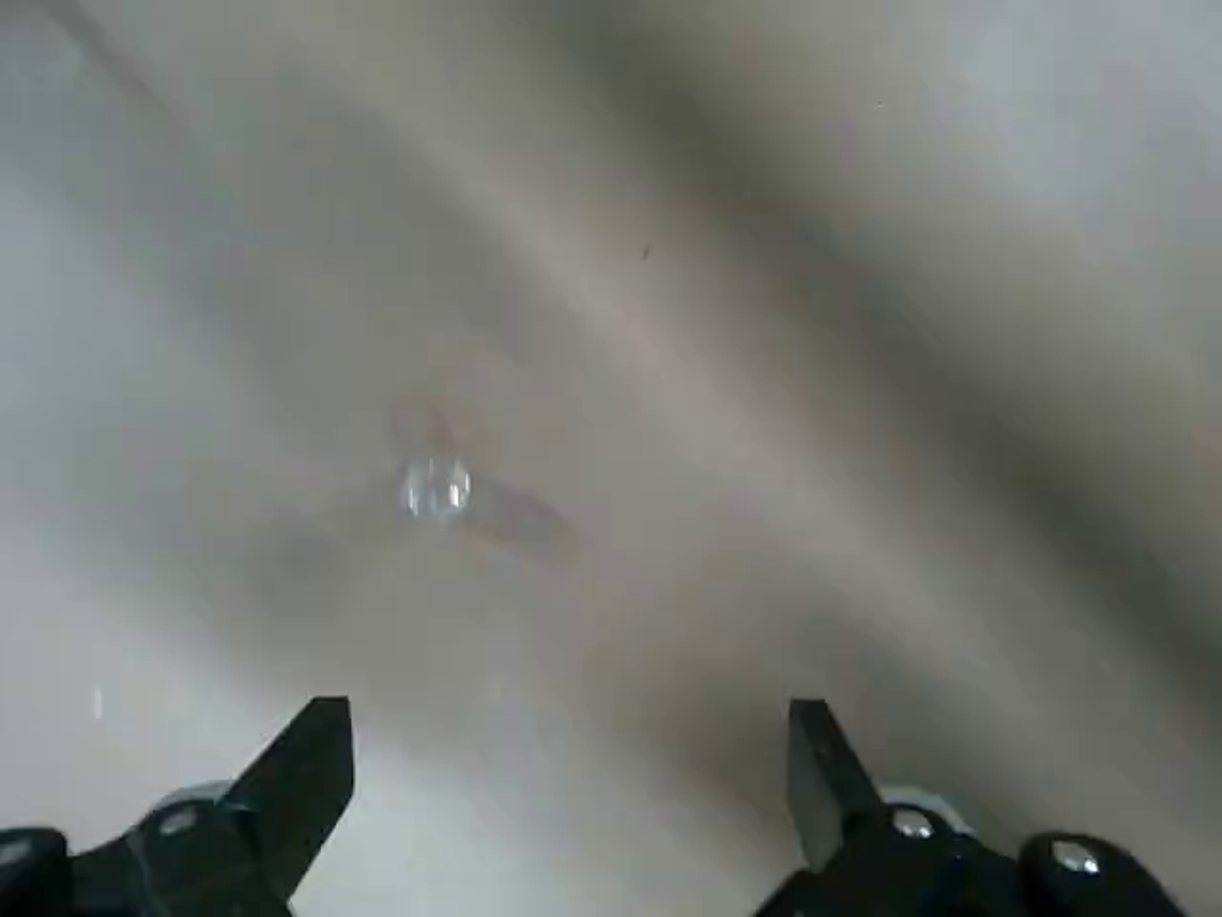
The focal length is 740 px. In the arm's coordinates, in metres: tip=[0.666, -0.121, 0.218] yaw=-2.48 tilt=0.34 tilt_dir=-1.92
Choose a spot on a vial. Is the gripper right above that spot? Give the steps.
Vial: at (434, 491)
Where the gripper would land: (480, 593)
Offset right in the image ≈ -0.023 m
Offset up in the image ≈ 0.051 m
Image right, in the arm's axes = (cos(yaw), sin(yaw)) = (cos(-2.48), sin(-2.48)) = (-0.789, -0.614)
Image up, in the arm's axes = (-sin(yaw), cos(yaw)) = (0.614, -0.789)
Move = offset right * image right + offset up * image up = -0.023 * (-0.789, -0.614) + 0.051 * (0.614, -0.789) = (0.049, -0.026) m
Target = tip + move = (0.666, -0.121) + (0.049, -0.026) = (0.715, -0.147) m
Distance to move = sqrt(0.049^2 + (-0.026)^2) = 0.055 m
Lined up (within 0.02 m)? 0.055 >= 0.02, so no
